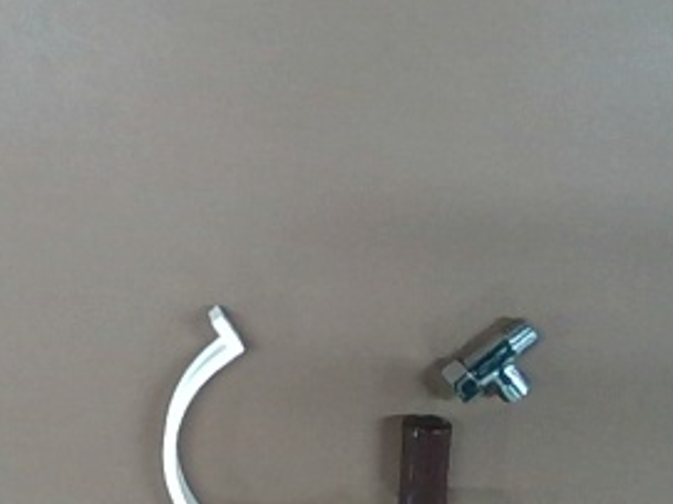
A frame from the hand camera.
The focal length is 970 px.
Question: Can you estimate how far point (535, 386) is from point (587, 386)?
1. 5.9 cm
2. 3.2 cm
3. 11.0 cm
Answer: 2

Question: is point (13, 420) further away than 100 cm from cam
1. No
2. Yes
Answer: 1

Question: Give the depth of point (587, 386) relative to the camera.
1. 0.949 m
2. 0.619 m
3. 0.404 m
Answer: 2

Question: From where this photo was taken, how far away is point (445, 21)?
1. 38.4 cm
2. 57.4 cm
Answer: 2

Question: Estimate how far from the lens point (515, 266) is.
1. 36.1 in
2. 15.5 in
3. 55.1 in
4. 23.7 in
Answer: 4

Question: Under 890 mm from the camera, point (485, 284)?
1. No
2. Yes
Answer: 2

